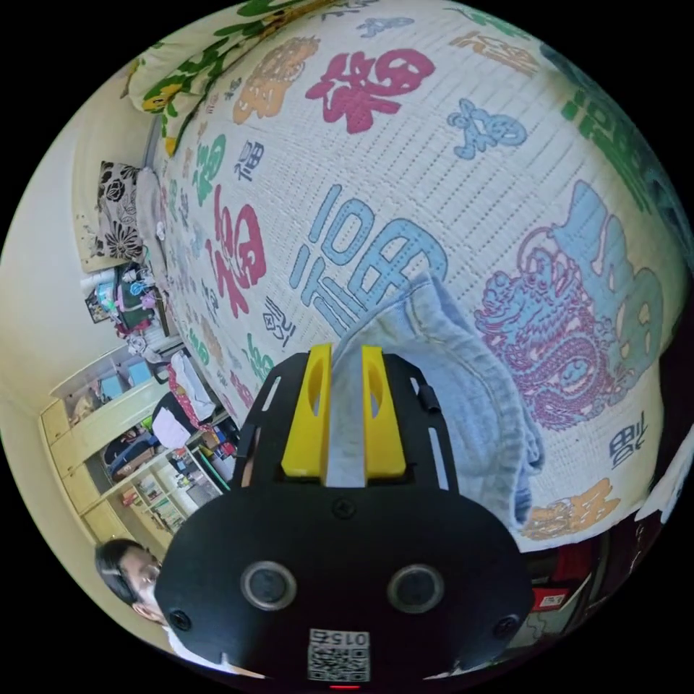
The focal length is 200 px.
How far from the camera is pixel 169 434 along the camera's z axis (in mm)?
1308

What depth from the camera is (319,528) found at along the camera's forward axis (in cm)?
3.9

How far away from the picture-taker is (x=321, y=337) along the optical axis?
0.809ft

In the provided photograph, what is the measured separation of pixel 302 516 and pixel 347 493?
14 millimetres

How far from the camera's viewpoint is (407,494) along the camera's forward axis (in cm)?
4.7

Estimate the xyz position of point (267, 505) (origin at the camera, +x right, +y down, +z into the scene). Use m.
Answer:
(-0.021, 0.042, 0.043)

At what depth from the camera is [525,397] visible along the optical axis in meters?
0.135

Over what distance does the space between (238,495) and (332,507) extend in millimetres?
28

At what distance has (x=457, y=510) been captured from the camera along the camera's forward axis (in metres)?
0.041

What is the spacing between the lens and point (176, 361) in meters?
1.215

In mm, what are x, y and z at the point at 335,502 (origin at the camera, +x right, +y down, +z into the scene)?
(-2, 40, 46)

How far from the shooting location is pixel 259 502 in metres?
0.044

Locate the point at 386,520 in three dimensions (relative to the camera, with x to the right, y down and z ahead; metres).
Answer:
(0.011, 0.043, 0.041)

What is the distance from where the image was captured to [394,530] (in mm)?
38
